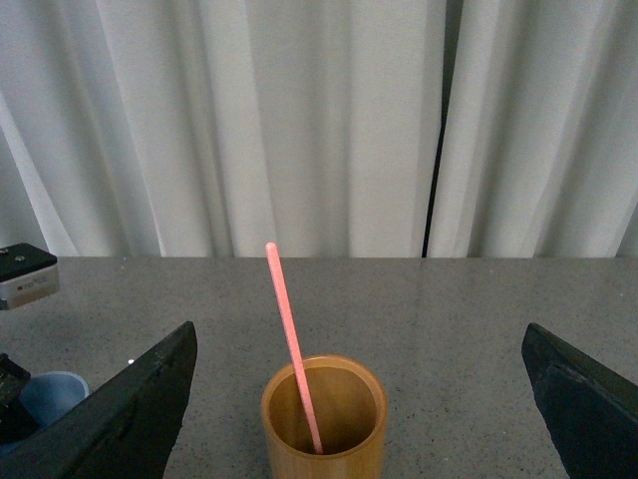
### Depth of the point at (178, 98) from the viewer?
54.4 cm

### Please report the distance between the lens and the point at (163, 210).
61.8 cm

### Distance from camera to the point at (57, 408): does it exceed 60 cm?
no

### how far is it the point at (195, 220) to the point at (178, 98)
18.8 cm

